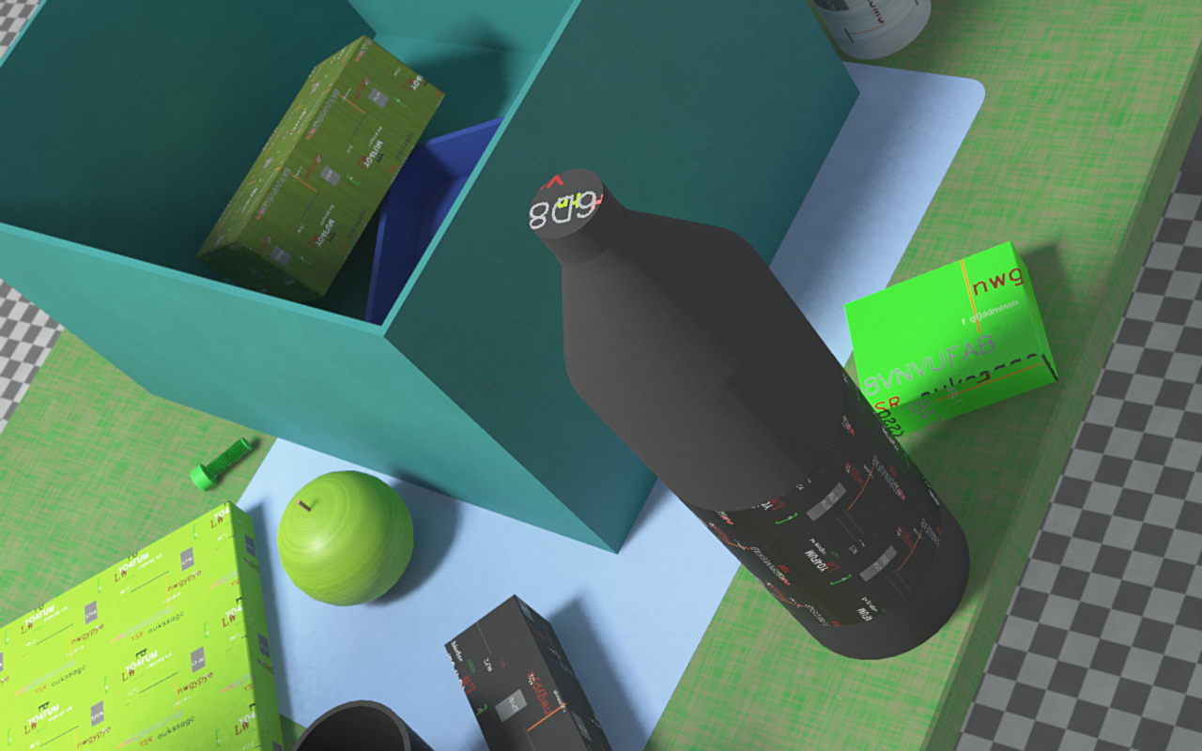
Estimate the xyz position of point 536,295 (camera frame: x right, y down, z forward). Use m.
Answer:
(-0.030, -0.038, 0.878)

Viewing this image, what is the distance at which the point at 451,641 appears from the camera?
941 mm

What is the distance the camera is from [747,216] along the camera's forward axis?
994 mm

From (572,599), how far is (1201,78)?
422 mm

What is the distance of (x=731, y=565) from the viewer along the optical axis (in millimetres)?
930

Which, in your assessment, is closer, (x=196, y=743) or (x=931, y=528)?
(x=931, y=528)

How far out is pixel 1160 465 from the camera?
186.3 centimetres

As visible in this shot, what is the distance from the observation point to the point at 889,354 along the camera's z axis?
0.92 m

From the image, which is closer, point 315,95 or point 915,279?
point 915,279

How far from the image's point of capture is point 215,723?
101.0 cm

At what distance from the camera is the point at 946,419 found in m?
0.91

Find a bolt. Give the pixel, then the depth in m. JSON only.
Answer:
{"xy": [219, 465], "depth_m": 1.135}

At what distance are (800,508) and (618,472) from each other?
0.693 ft

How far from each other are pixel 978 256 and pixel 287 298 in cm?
44.1

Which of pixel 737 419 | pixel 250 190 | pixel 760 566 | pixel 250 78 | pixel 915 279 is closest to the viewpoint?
pixel 737 419

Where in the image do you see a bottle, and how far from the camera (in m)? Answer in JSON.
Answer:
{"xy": [750, 420], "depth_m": 0.708}

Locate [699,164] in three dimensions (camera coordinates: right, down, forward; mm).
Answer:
(50, -108, 953)

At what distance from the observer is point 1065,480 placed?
6.252 ft

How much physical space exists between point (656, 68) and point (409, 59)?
0.39 m
